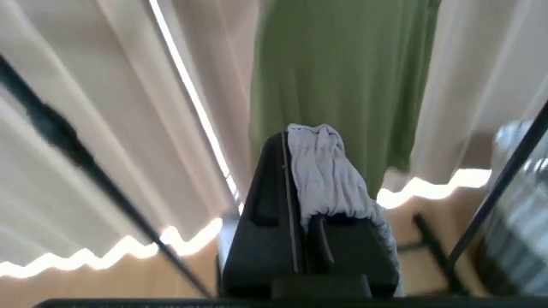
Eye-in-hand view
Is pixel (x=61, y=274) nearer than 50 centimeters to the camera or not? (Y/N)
N
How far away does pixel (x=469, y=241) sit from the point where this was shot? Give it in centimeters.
72.1 centimeters
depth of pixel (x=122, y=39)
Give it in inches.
23.4 inches
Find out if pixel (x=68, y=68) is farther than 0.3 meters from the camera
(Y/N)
Y
